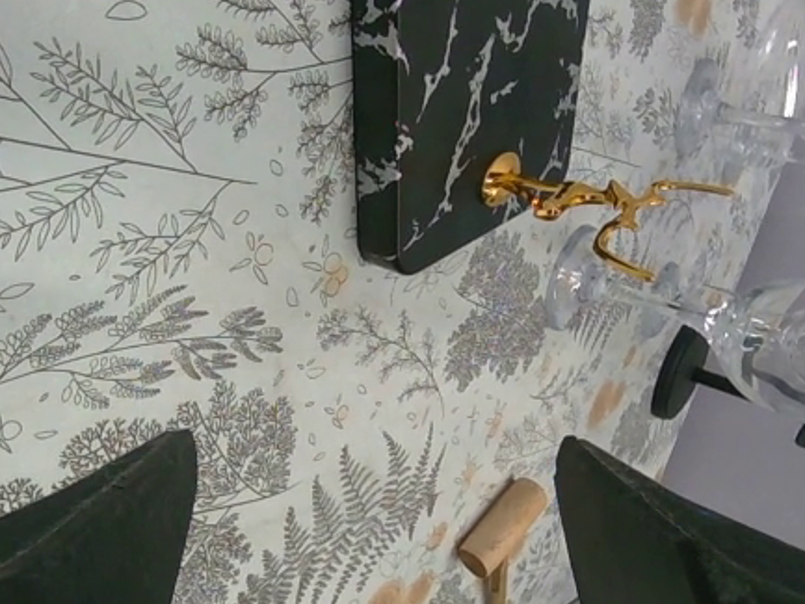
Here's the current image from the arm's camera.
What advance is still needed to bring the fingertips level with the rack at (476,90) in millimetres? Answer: In the gripper's forward direction, the gap from the tips to the rack at (476,90) measures 178mm.
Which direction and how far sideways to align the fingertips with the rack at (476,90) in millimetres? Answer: The left-right offset of the rack at (476,90) with respect to the end effector is 36mm right.
